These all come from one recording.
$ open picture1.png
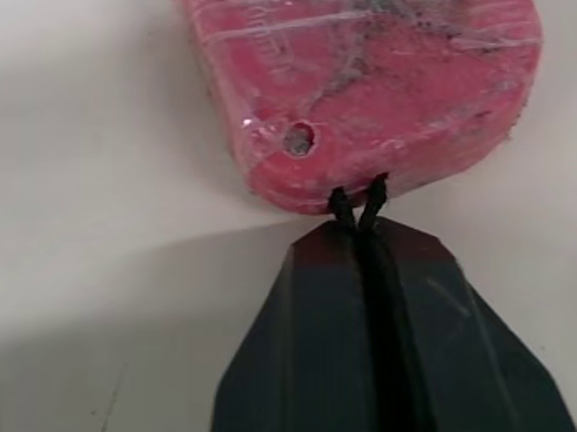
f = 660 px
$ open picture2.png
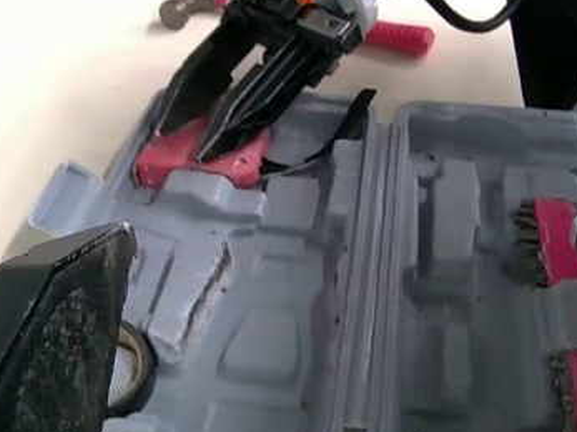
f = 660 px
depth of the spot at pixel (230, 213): 0.28 meters.
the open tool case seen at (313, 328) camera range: 0.25 meters.
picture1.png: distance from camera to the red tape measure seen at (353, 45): 0.10 meters.
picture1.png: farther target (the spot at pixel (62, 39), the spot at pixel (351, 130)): The spot at pixel (62, 39).
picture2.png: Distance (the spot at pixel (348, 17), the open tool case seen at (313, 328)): 0.14 meters.
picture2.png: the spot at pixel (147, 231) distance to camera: 0.28 meters.
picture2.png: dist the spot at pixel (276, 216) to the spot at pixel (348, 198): 0.03 meters.
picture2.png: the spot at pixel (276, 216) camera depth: 0.29 meters.
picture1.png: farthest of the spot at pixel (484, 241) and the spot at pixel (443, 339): The spot at pixel (484, 241).
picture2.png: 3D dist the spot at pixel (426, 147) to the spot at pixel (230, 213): 0.10 meters.
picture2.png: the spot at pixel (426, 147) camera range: 0.32 meters.
